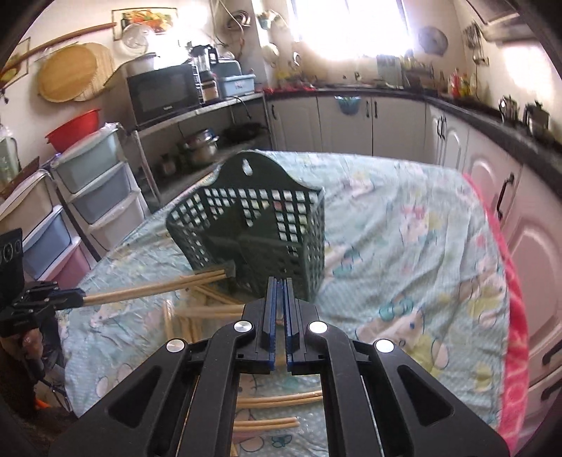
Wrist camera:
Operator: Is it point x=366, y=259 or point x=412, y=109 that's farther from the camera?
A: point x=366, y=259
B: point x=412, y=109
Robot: B
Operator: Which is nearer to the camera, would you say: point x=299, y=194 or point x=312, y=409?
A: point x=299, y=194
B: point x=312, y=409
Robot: B
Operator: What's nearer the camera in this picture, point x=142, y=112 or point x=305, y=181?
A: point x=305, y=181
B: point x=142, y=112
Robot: A
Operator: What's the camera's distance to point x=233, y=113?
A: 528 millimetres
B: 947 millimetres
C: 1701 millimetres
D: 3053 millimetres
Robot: C
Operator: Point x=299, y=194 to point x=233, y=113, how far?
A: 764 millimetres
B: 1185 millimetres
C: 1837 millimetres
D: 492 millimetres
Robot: C
